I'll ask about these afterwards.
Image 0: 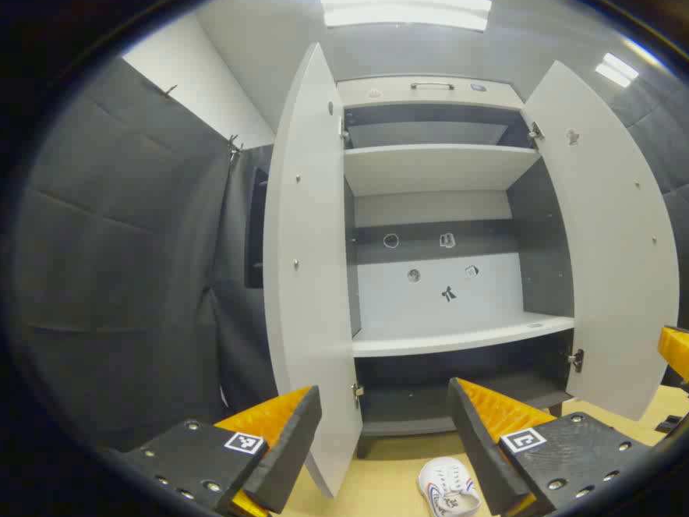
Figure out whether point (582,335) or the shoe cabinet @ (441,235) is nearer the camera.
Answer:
point (582,335)
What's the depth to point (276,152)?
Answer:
9.8 in
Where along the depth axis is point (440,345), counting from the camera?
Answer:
16.5 in
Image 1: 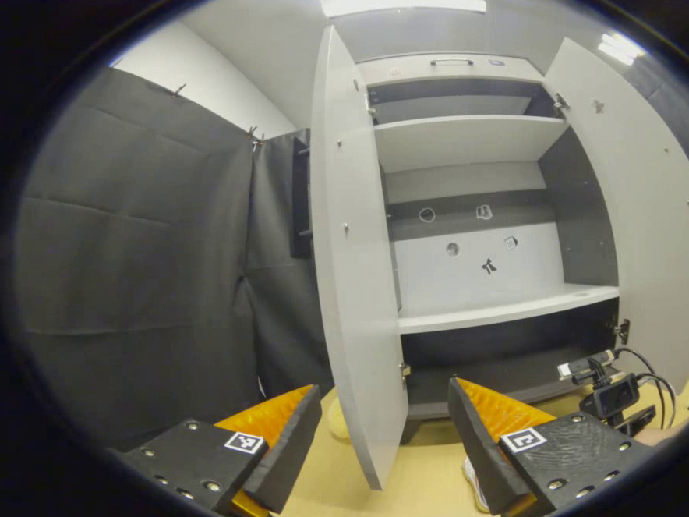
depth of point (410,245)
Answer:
29.4 in
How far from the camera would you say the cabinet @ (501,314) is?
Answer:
15.0 in
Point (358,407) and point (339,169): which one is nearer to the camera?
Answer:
point (358,407)
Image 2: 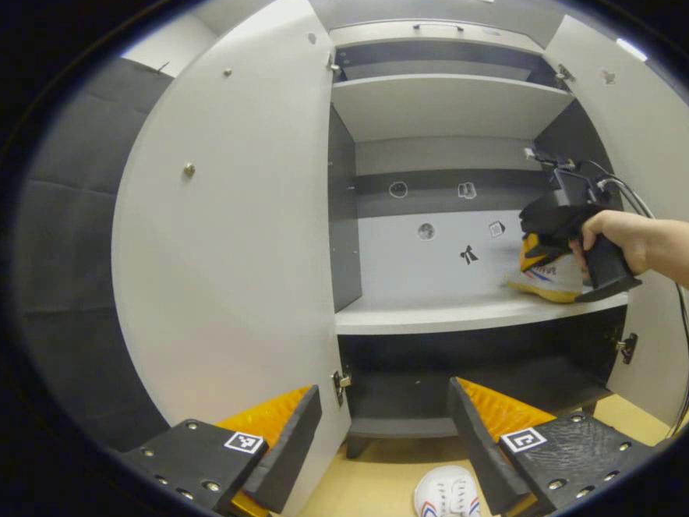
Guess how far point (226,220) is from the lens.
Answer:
6.6 in
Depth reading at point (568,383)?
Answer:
10.7 in
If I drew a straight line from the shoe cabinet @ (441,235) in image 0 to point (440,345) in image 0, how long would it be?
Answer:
18.0 in
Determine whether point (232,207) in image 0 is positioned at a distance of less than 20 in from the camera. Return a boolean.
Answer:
false
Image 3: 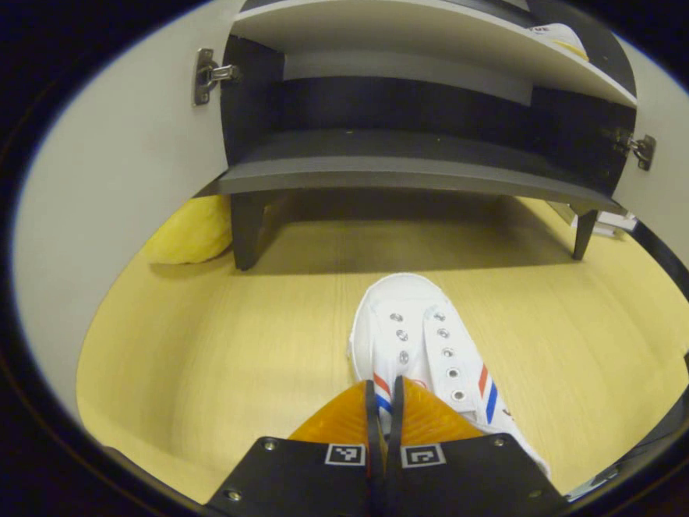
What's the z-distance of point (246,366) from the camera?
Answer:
8.0 in
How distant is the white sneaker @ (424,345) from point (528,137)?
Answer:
21.4 in
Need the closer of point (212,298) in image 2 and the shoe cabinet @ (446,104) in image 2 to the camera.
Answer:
point (212,298) in image 2
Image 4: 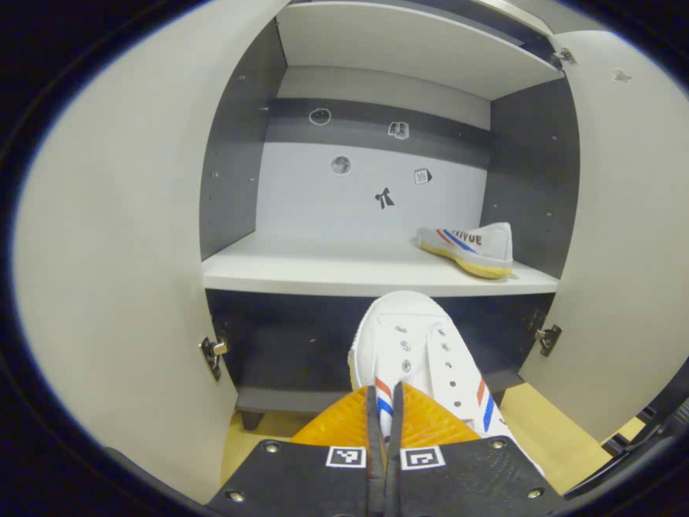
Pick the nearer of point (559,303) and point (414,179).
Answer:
point (559,303)
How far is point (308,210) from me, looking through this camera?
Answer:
23.9 in
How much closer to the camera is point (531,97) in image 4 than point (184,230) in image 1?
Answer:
19.4 in
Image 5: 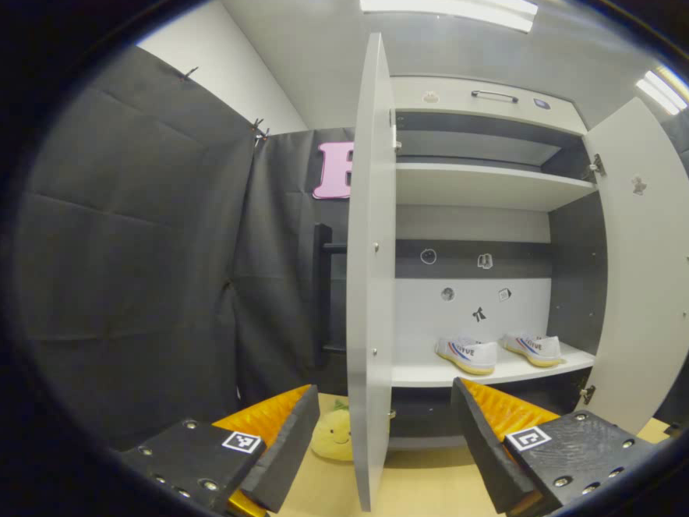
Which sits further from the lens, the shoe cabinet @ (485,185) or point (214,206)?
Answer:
point (214,206)
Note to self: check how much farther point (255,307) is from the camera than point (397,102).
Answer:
24.0 in
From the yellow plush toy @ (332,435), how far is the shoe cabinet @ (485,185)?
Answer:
35.8 in
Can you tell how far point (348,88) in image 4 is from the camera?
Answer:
20.1 in
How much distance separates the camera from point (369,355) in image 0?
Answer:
18.1 in
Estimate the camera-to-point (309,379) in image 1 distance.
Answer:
41.7 in
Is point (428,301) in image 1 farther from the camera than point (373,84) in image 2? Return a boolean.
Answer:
true
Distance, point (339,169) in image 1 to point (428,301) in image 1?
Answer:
23.5 in
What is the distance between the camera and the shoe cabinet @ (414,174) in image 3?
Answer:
7.3 in
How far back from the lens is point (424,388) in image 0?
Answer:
23.4 in
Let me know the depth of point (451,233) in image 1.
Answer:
28.0 in
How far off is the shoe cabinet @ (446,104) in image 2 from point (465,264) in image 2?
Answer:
18.4 in
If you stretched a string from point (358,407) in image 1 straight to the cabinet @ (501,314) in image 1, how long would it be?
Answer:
13.3 in
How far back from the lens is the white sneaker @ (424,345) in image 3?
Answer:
6.5 in
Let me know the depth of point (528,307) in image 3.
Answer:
9.1 in
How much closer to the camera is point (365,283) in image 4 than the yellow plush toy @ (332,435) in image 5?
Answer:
11.0 in
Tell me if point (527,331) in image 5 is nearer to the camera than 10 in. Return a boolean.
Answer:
false
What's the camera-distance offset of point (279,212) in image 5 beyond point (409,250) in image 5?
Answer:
15.2 in
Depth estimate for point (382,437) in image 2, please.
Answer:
12.2 in
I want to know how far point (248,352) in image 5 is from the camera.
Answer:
42.5 in
